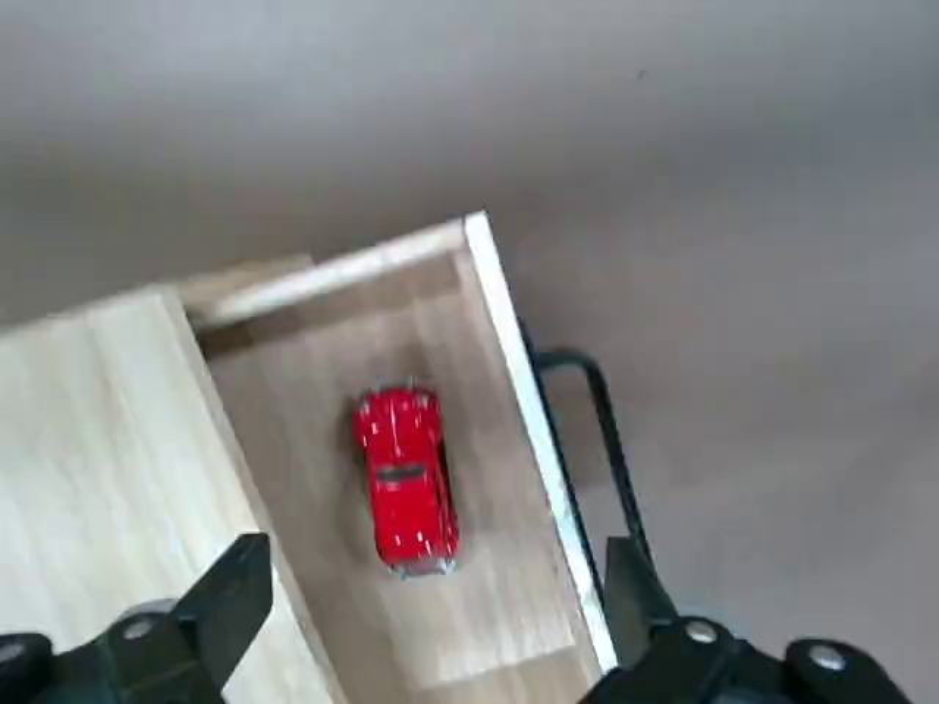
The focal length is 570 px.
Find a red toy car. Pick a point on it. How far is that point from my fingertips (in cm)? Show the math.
Where the fingertips would meet: pixel (441, 544), depth ≈ 15.6 cm
Red toy car: pixel (399, 433), depth ≈ 28.9 cm
Forward = object depth - fingertip depth = 28.9 - 15.6 = 13.3 cm
Right of the fingertips ≈ -2.8 cm
Down from the fingertips ≈ -1.4 cm
Straight-line distance = √(forward² + right² + down²) = √(13.3² + (-2.8)² + (-1.4)²) = 13.7 cm
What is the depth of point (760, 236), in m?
0.412
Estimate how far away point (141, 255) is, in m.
0.421
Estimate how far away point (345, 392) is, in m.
0.306
